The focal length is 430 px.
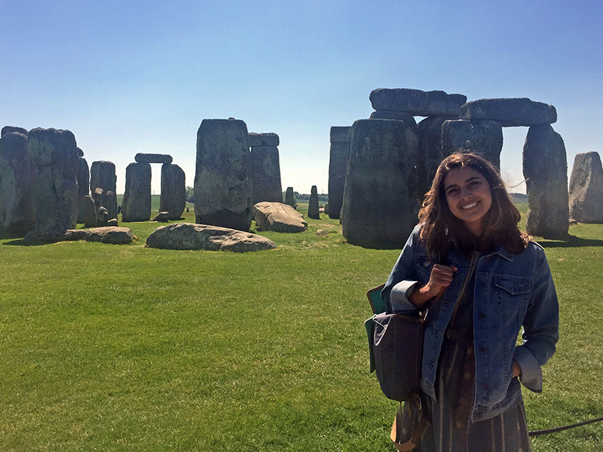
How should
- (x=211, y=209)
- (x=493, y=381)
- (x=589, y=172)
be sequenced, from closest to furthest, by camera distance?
(x=493, y=381) → (x=211, y=209) → (x=589, y=172)

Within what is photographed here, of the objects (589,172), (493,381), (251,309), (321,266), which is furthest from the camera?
(589,172)

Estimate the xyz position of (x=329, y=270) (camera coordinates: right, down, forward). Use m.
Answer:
(0.46, 0.74, 7.26)

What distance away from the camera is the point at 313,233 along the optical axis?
1312 centimetres

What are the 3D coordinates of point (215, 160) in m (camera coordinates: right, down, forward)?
(-2.46, -1.88, 12.33)

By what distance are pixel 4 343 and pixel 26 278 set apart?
9.19ft

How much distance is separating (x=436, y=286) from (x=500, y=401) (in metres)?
0.43

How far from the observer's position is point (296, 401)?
10.1ft

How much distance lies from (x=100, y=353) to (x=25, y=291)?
8.66ft

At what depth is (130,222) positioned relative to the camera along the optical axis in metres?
18.5

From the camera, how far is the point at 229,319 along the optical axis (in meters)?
4.70

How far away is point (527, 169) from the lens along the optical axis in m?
12.1

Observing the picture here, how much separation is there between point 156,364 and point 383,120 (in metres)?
8.82

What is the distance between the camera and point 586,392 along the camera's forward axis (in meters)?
3.24

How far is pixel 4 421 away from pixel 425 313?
9.22ft

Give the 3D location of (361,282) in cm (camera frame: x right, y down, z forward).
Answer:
(88, 83, 643)

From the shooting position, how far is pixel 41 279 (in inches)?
251

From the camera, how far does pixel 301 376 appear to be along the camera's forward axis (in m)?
3.45

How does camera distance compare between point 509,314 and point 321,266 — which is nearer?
point 509,314

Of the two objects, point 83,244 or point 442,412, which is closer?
point 442,412

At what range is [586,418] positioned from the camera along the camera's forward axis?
2917mm

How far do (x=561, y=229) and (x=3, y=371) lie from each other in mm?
12473

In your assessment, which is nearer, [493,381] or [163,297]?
[493,381]
